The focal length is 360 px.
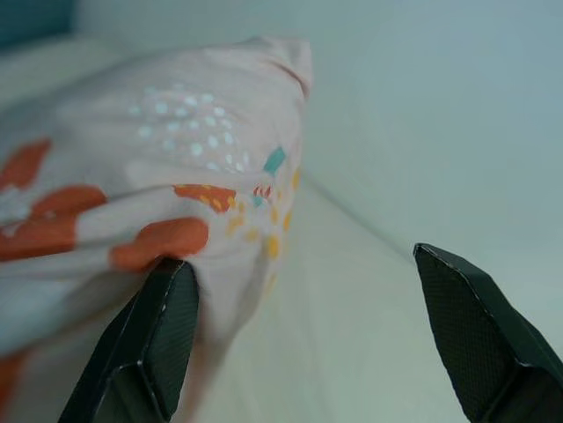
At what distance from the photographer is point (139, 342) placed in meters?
0.069

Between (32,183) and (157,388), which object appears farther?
(32,183)

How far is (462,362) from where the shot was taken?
0.086 metres

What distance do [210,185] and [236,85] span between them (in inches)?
3.82

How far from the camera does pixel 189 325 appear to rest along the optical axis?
0.091m

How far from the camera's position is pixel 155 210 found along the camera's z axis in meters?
0.109

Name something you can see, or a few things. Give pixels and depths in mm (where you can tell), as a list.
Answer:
- pillow [132, 176]: 120 mm
- white bed sheet [353, 335]

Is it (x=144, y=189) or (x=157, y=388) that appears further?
(x=144, y=189)

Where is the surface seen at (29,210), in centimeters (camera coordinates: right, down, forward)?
(-8.4, 0.1, 11.8)

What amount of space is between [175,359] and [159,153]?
8.0 cm

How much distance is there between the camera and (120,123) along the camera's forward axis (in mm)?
138

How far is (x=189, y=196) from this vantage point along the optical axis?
0.121 m

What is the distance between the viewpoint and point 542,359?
6.6 centimetres

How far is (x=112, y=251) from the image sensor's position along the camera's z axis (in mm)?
94

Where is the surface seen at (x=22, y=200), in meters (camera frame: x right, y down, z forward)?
(-0.087, -0.002, 0.120)

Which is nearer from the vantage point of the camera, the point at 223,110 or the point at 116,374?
the point at 116,374

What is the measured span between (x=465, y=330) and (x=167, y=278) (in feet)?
0.233

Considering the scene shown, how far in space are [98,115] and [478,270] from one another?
0.459ft
